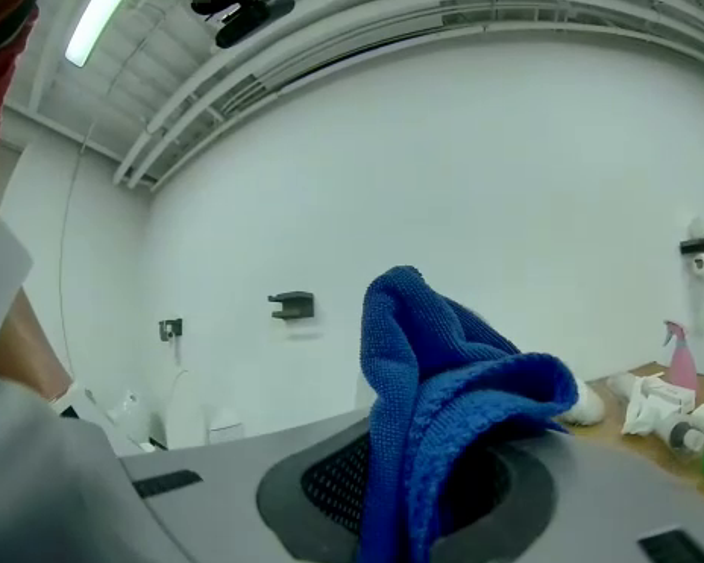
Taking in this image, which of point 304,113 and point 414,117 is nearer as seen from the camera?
point 414,117

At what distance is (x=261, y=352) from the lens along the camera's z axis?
111.3 centimetres

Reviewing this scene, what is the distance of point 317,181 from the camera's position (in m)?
1.17

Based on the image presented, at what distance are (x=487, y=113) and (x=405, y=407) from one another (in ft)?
4.28

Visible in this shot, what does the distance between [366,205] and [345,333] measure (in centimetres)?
55.7

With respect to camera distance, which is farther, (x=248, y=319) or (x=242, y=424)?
(x=248, y=319)

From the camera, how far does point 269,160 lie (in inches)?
55.45

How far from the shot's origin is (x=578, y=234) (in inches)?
22.79

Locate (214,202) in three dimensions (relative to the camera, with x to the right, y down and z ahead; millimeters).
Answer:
(-1025, -571, 1607)

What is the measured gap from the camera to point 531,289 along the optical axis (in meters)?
0.64

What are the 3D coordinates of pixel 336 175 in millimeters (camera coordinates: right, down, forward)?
(-95, -532, 1120)

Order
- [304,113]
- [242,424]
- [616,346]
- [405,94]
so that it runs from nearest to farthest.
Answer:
1. [616,346]
2. [242,424]
3. [405,94]
4. [304,113]

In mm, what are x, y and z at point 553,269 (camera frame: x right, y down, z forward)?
(703, -52, 610)

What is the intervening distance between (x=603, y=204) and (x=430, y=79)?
113.0 cm

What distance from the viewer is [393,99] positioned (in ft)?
3.57

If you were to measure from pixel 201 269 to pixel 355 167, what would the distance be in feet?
4.02

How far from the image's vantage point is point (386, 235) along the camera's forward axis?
925 mm

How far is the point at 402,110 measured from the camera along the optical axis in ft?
3.42

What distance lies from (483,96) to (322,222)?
105.0 centimetres

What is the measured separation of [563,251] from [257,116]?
2.23 metres

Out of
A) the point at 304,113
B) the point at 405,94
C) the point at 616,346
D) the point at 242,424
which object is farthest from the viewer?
the point at 304,113

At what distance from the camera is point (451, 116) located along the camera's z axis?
0.91 meters

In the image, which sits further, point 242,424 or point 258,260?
point 258,260
